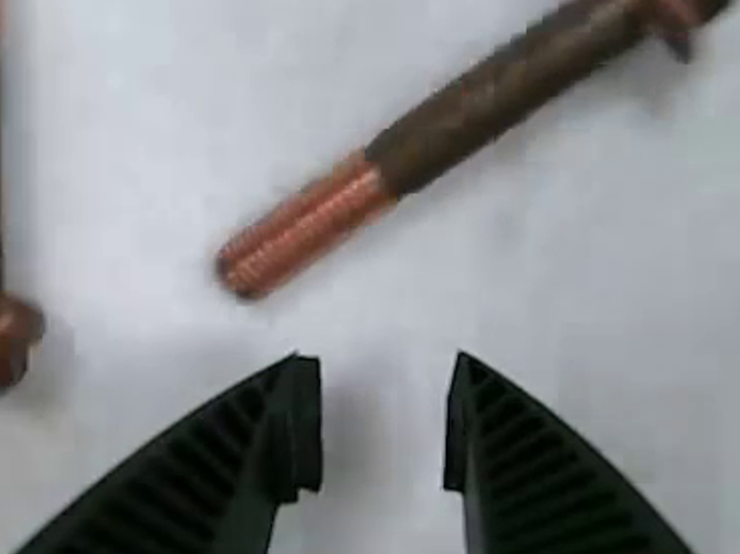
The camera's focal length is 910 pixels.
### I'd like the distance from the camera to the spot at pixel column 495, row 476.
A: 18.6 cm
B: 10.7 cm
B

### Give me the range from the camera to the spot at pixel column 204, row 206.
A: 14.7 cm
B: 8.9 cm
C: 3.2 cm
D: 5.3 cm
A

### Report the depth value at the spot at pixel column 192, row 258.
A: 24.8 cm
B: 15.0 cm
B

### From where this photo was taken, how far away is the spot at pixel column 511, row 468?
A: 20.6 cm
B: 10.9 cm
B

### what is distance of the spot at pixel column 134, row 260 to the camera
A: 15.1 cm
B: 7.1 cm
A

